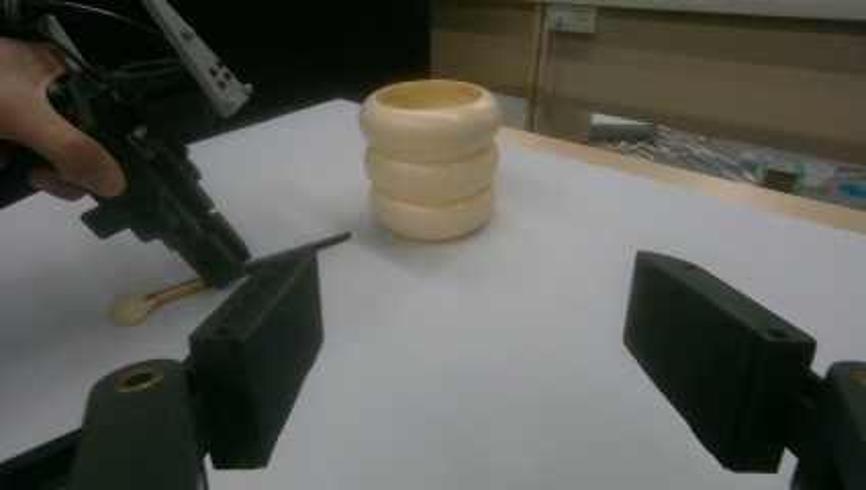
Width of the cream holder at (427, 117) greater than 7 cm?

yes

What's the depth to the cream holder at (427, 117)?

28.6 cm

